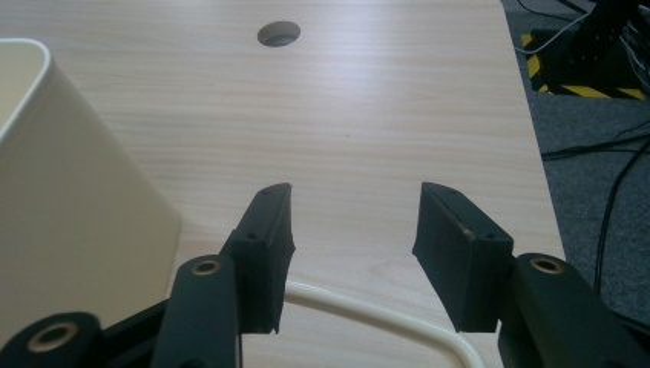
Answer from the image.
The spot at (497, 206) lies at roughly 245 mm from the camera.
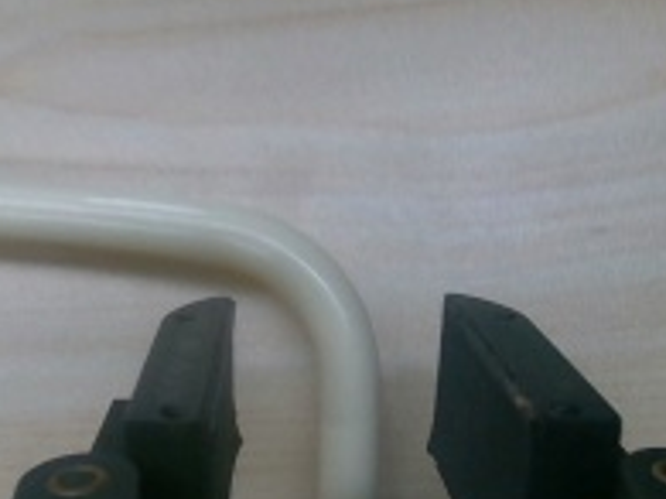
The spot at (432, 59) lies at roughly 140 mm from the camera.
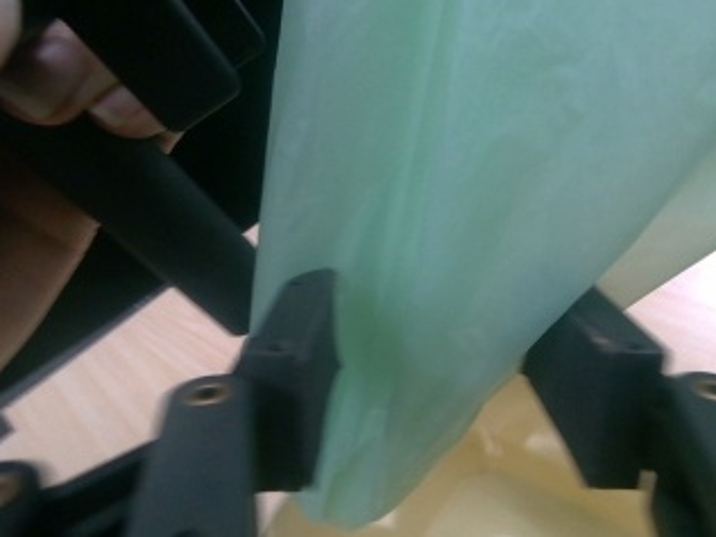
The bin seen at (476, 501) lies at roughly 297 mm from the camera.
